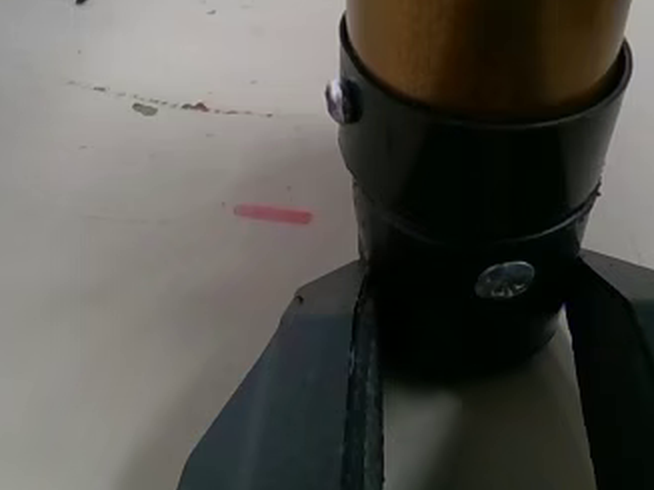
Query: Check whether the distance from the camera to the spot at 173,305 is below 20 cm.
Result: yes
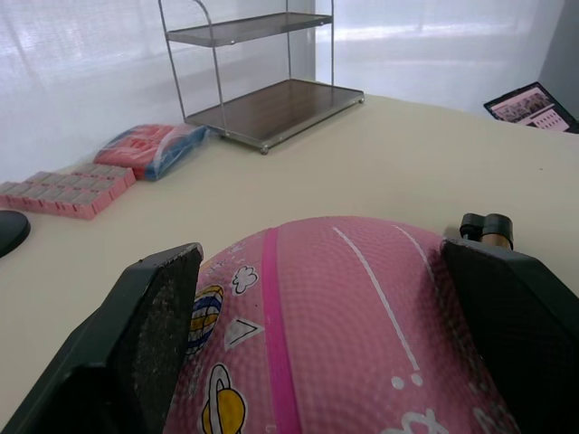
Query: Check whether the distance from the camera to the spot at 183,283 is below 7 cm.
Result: no
